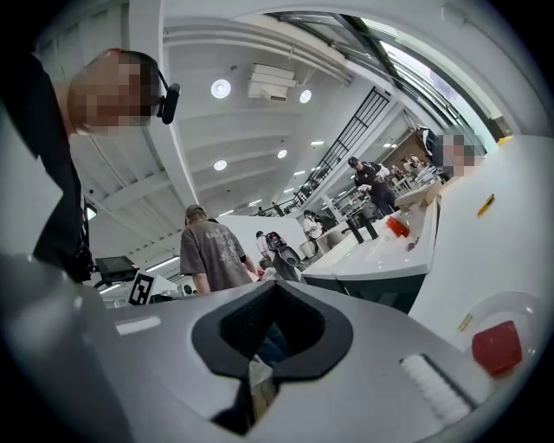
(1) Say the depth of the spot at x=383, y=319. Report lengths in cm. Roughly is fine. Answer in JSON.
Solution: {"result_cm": 4}
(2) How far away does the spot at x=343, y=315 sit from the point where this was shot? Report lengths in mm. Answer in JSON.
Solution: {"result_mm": 56}
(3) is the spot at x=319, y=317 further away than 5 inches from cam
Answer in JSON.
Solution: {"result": false}
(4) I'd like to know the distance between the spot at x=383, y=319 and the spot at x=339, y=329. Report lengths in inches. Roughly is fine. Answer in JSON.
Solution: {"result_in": 1}
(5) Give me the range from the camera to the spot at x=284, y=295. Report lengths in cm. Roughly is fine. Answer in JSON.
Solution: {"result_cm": 9}
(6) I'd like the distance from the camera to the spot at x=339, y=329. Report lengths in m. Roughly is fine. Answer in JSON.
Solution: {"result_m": 0.05}
